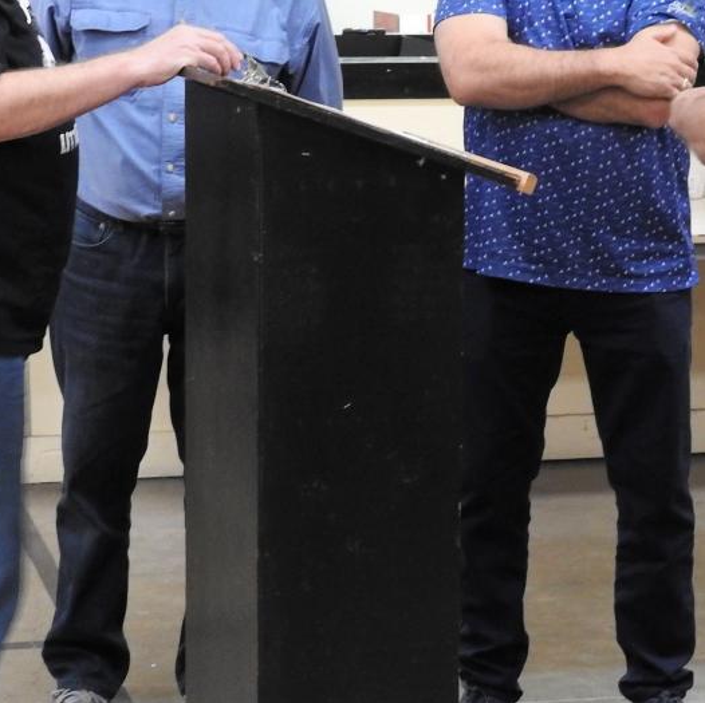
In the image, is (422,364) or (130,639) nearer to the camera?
(422,364)

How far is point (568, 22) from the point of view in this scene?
361cm

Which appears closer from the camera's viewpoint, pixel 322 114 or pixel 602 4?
pixel 322 114

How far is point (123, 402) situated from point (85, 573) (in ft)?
1.15

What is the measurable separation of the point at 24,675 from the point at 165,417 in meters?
1.93

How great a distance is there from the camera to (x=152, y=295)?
12.6ft

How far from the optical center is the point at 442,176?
2.79 metres

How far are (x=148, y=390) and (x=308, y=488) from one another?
3.97 feet

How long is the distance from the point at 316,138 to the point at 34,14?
1306mm

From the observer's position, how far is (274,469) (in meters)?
2.76

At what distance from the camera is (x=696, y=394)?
6481 millimetres

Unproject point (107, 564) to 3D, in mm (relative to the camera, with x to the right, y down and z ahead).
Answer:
(-483, 421, 3946)

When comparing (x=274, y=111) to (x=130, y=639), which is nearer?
(x=274, y=111)

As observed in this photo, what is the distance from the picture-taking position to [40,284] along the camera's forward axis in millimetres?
3017

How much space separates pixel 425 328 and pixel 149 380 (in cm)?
123

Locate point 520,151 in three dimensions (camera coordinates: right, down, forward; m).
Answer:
(0.31, -0.36, 3.62)

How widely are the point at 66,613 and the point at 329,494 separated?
1.36 meters

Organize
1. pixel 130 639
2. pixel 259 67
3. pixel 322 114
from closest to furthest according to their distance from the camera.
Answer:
pixel 322 114 < pixel 259 67 < pixel 130 639

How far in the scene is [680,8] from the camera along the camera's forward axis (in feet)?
11.7

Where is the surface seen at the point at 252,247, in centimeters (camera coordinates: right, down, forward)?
(-14, -14, 274)

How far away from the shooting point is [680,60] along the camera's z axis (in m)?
3.48

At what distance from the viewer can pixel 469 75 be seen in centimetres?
353

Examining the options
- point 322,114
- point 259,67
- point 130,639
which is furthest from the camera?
point 130,639
